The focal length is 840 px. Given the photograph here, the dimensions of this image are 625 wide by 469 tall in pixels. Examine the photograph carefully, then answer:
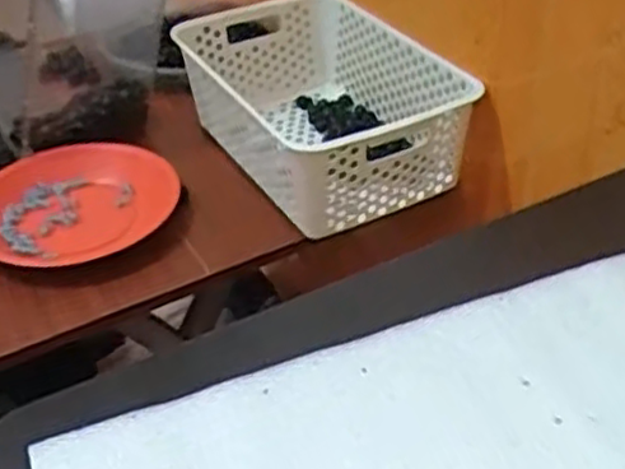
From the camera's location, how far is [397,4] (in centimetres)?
103.8

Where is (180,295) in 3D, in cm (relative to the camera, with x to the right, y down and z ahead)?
(-12.0, 5.5, 77.0)

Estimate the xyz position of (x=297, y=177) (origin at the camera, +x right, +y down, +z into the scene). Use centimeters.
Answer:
(-1.4, -5.2, 76.8)

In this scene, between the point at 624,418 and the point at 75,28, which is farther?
the point at 75,28

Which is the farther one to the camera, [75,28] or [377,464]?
[75,28]

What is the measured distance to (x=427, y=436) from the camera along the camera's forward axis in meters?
0.332

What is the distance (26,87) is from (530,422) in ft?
3.153

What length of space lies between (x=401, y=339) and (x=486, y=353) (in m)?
0.038

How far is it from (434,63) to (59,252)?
0.418m

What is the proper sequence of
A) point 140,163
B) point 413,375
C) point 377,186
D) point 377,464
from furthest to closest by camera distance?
1. point 140,163
2. point 377,186
3. point 413,375
4. point 377,464

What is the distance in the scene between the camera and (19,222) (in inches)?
32.88

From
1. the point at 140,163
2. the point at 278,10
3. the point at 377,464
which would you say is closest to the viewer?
the point at 377,464

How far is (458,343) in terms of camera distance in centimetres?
37.1

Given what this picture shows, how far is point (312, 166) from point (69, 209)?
276mm

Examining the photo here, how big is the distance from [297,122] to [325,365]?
2.165ft

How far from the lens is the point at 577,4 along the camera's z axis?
0.660m

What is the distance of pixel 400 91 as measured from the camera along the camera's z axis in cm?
93.5

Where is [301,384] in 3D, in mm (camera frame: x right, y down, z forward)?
(-5, 64, 359)

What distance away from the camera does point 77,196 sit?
0.879 meters

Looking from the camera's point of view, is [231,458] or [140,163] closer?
[231,458]

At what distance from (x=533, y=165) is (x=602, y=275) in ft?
1.311

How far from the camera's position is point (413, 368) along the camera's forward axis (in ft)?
1.182

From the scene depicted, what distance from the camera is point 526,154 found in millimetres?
797
